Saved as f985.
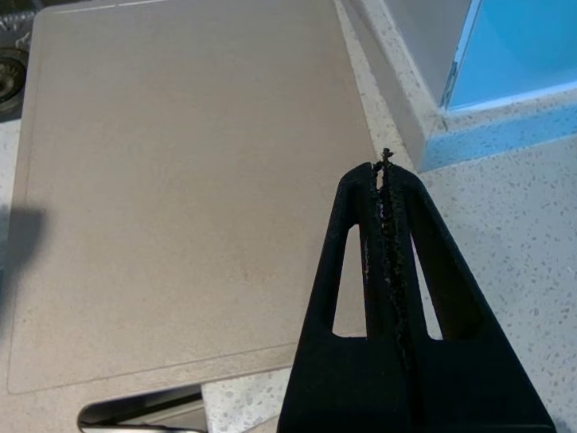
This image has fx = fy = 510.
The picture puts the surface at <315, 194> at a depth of 351 millimetres.
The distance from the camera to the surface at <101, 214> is 354 millimetres.
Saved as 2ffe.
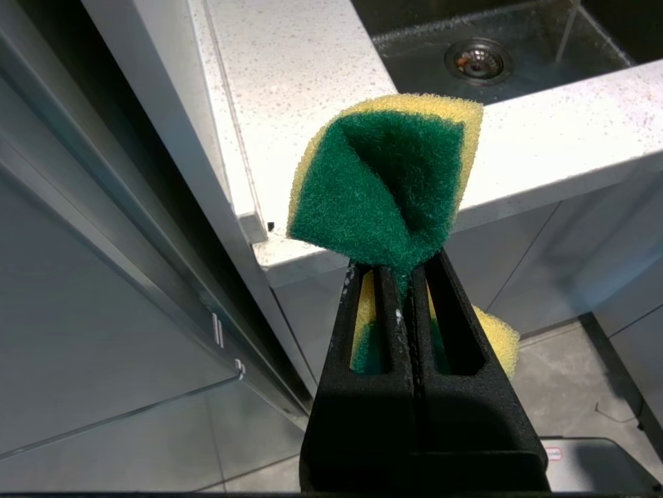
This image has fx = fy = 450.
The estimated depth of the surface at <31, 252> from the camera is 222 millimetres.
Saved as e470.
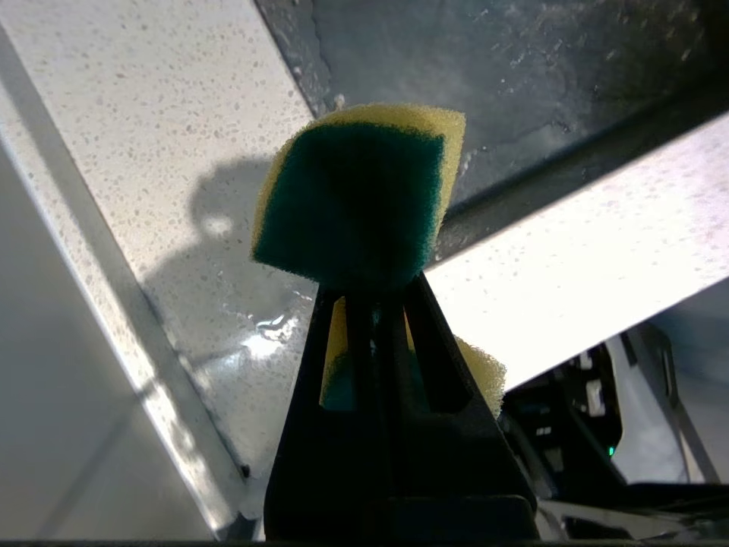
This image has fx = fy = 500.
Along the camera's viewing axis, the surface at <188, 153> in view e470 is 312 millimetres out.
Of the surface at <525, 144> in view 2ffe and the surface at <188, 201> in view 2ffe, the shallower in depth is the surface at <188, 201> in view 2ffe.
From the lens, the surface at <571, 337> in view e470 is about 344 millimetres away.
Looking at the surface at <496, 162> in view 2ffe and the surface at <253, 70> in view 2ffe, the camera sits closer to the surface at <496, 162> in view 2ffe.
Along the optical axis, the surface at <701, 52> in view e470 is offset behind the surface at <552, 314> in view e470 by 243 millimetres.
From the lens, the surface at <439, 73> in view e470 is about 572 millimetres away.
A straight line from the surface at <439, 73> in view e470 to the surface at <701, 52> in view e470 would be 297 millimetres long.
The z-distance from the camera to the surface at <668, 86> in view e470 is 579 millimetres.
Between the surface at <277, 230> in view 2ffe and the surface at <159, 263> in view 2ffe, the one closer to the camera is the surface at <159, 263> in view 2ffe.
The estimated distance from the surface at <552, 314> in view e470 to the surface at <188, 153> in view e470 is 265 millimetres.
